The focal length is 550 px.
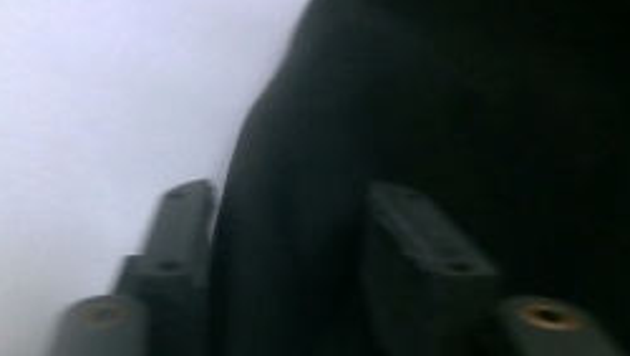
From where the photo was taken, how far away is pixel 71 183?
115mm

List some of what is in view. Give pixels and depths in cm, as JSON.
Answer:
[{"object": "black fabric", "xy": [301, 271], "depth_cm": 10.4}]

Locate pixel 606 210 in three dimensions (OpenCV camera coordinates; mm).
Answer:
(71, 8, 146)

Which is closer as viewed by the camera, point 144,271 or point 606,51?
point 144,271

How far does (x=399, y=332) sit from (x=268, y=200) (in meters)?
0.041

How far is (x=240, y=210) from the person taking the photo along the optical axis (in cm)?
11.1

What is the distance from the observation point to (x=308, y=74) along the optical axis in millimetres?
142

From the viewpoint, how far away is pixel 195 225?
84 millimetres

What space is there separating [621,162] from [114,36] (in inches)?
5.43

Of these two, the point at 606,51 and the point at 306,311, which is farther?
the point at 606,51

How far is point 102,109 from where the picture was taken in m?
0.126

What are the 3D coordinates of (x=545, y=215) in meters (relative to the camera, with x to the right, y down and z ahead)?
(0.056, 0.009, 0.143)

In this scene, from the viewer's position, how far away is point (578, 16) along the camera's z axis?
18.7cm

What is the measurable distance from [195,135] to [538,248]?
8.4cm

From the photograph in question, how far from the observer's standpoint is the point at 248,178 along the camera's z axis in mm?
116

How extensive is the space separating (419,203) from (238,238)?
0.113 feet

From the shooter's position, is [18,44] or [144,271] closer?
[144,271]

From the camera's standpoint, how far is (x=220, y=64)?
13.7 cm
